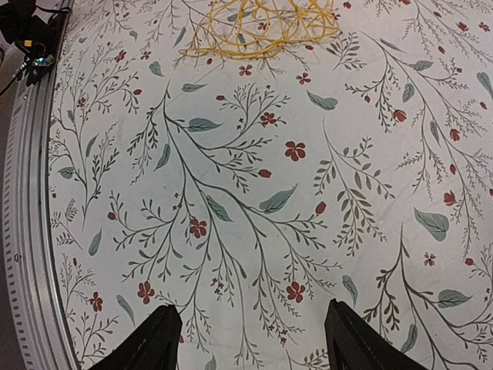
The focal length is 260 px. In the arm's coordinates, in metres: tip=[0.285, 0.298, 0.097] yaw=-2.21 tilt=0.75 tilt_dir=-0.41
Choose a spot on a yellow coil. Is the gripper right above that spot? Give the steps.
Yellow coil: at (298, 25)
Where the gripper would land: (275, 290)
Gap right in the picture ≈ 0.039 m
Gap up in the picture ≈ 0.242 m
Picture right, in the arm's axes = (cos(yaw), sin(yaw)) = (cos(-2.21), sin(-2.21)) = (-0.597, -0.803)
Picture up, in the arm's axes = (-sin(yaw), cos(yaw)) = (0.803, -0.597)
Move = gap right × picture right + gap up × picture up = 0.039 × (-0.597, -0.803) + 0.242 × (0.803, -0.597) = (0.171, -0.176) m
Target = tip + move = (0.285, 0.298) + (0.171, -0.176) = (0.456, 0.122) m
Length of the move = √(0.171² + (-0.176)²) = 0.245 m
Lined up (within 0.02 m)? 0.245 ≥ 0.02, so no
